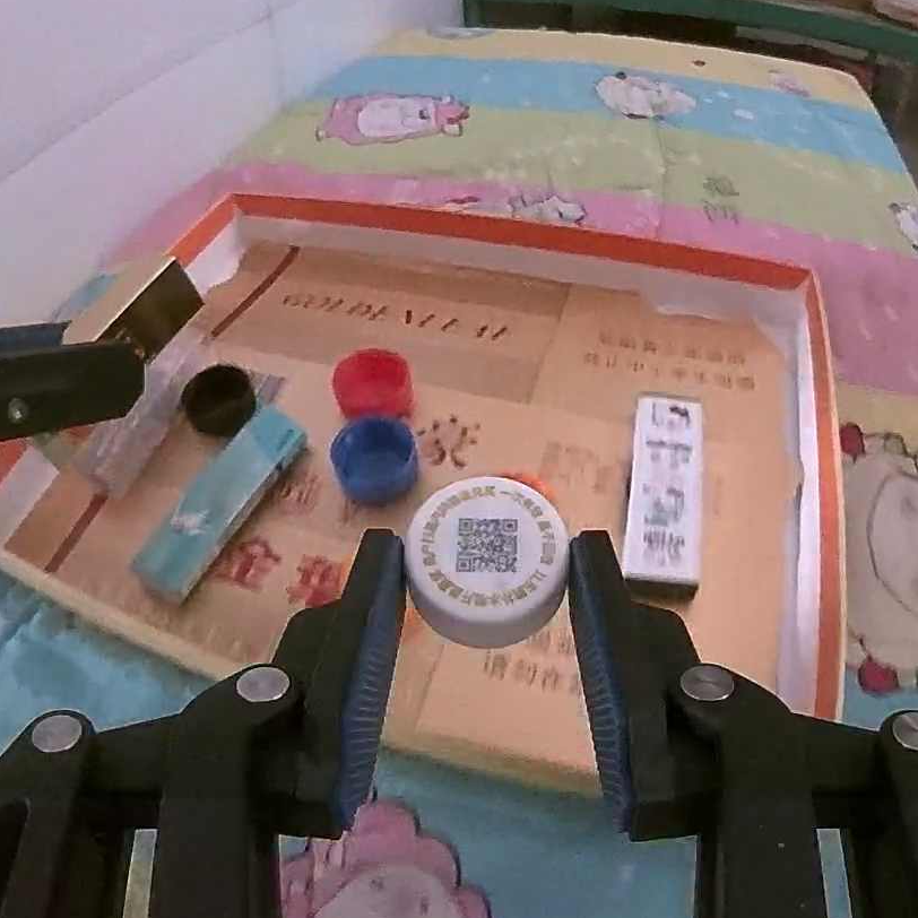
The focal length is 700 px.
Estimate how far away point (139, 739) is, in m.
0.07
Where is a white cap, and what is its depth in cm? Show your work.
Pixel: (482, 546)
Edge pixels: (487, 477), (487, 647)
Apparent size = 647 − 477 = 170 px
Actual size ≈ 3.0 cm
Depth = focal length × actual size ÷ apparent size = 700 × 3.0 ÷ 170 = 12.4 cm
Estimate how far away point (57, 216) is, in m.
0.34
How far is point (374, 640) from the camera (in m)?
0.09
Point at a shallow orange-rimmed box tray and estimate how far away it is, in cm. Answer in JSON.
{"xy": [533, 337], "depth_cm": 30.1}
